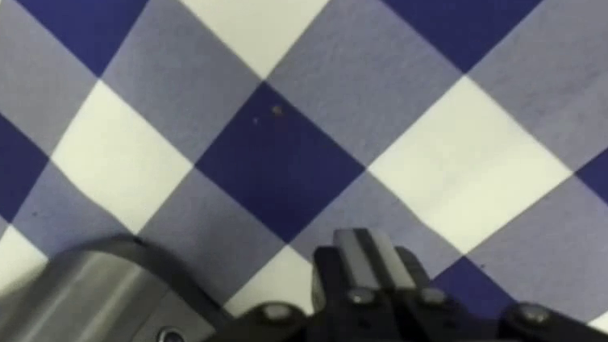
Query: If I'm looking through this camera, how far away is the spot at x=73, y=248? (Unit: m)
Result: 0.237 m
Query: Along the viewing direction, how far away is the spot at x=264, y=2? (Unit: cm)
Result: 19.4 cm
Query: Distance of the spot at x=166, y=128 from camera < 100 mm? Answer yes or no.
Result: no
